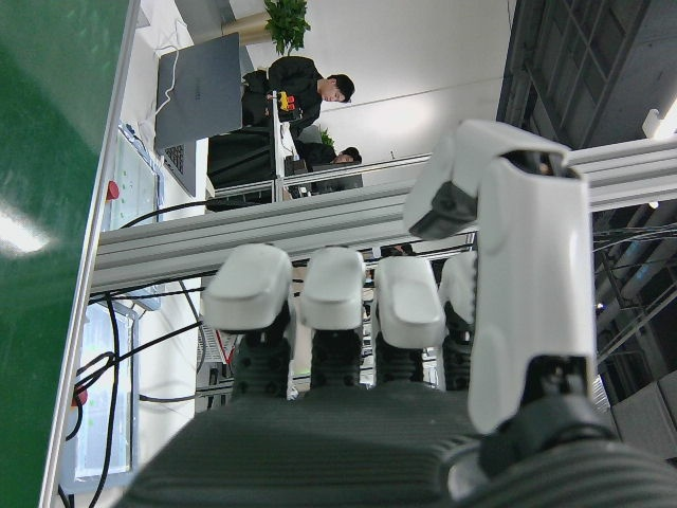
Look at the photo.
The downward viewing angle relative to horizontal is 2 degrees.
